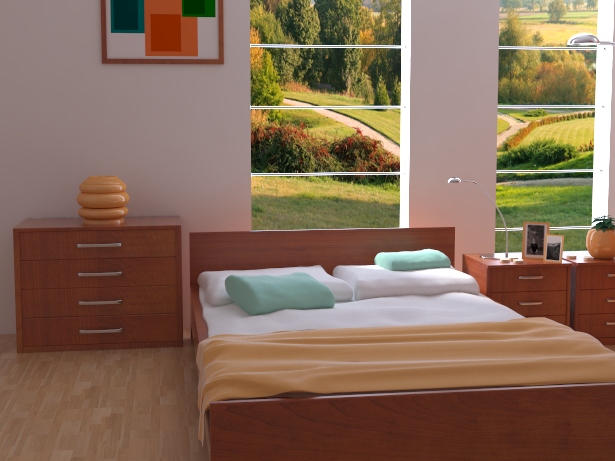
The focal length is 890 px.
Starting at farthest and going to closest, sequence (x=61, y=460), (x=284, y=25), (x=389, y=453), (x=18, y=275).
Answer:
(x=284, y=25) > (x=18, y=275) > (x=61, y=460) > (x=389, y=453)

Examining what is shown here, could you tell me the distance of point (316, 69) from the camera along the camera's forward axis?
692cm

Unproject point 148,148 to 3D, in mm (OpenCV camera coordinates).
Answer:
(-855, -441, 4739)

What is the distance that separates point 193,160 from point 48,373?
140 cm

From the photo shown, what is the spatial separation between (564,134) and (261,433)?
16.3 feet

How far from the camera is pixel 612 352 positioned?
317cm

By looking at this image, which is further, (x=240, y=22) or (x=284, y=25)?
(x=284, y=25)

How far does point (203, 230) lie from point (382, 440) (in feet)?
7.54

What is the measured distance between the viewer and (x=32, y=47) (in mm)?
4576

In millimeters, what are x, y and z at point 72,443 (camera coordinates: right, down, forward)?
(-837, 758, 3168)

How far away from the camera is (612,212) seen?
522cm

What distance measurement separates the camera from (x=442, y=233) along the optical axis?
189 inches

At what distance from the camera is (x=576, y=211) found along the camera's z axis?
23.1 feet

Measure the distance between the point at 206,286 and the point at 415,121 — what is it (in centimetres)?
156

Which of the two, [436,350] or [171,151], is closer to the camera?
[436,350]

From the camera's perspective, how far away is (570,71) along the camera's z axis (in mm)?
6903

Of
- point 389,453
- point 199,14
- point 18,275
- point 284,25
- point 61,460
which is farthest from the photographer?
point 284,25

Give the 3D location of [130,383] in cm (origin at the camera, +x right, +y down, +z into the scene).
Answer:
(-77, 67, 388)

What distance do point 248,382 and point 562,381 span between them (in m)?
1.01

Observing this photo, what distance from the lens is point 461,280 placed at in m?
4.27

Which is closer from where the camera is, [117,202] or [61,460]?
[61,460]

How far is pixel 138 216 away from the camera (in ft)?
15.7

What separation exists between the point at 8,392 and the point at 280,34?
12.9 ft
